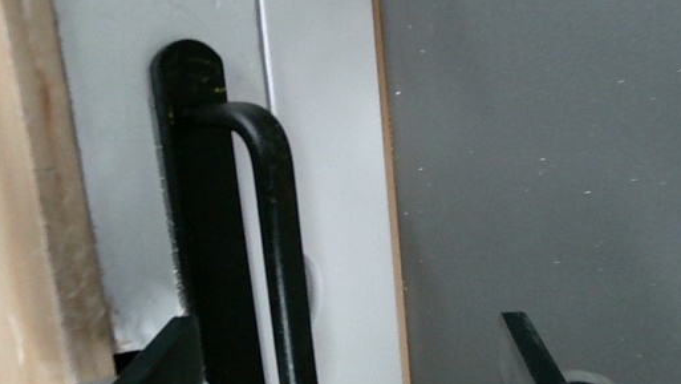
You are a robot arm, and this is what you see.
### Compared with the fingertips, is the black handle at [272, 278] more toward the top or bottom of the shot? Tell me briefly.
The black handle at [272, 278] is nearer the top of the shot than the fingertips.

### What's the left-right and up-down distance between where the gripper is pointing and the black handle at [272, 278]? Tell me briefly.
Just 0.024 meters left and 0.023 meters up.

